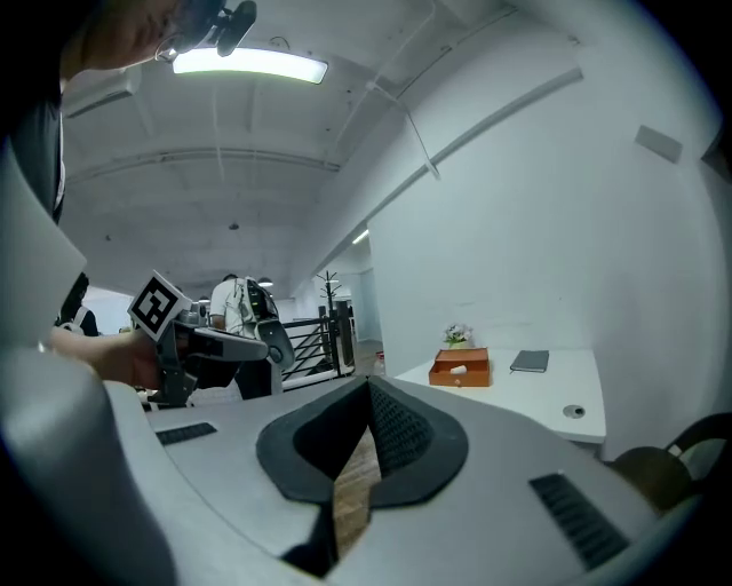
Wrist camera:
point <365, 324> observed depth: 5.62 m
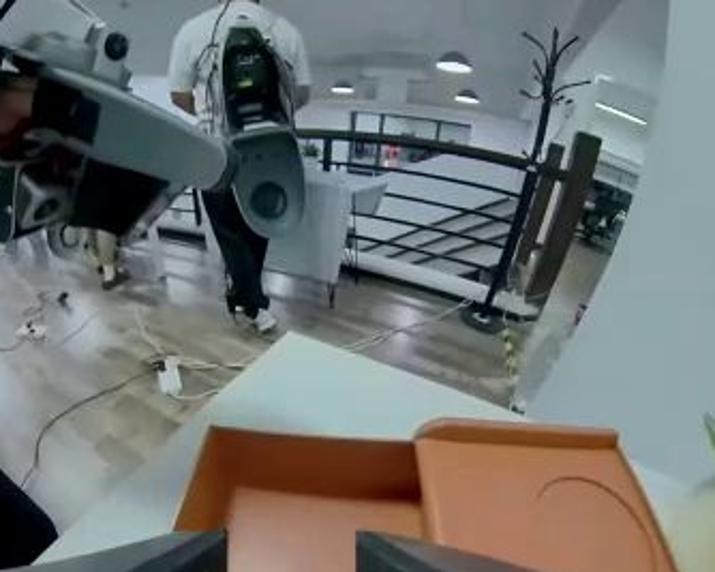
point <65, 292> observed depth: 1.75 m
